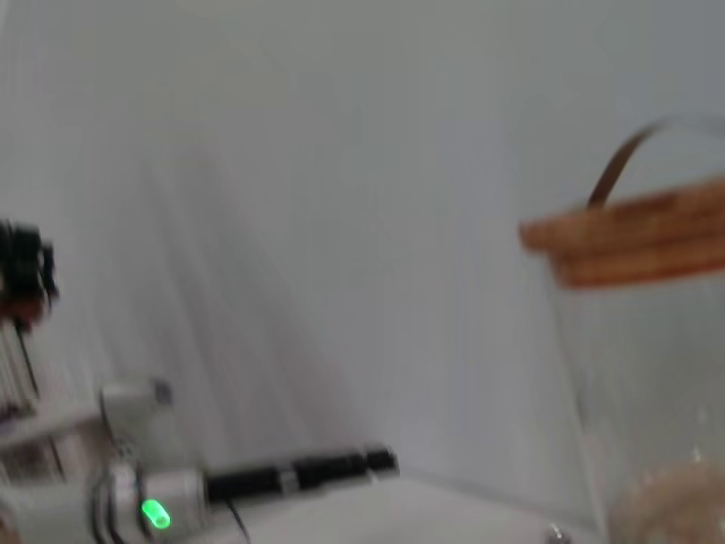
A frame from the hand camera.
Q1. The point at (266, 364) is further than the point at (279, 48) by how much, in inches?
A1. 12.2

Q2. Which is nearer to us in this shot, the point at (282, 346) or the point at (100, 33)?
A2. point at (282, 346)

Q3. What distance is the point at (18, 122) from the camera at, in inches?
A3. 66.2

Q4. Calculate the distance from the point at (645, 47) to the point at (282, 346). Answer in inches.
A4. 32.1

